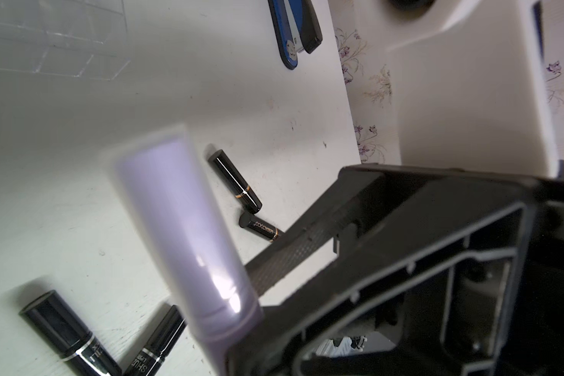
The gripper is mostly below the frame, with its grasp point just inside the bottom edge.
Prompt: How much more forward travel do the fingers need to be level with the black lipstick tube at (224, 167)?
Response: 208 millimetres.

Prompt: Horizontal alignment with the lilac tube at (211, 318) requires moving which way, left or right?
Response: Left.

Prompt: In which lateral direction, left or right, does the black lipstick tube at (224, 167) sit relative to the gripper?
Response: Left.

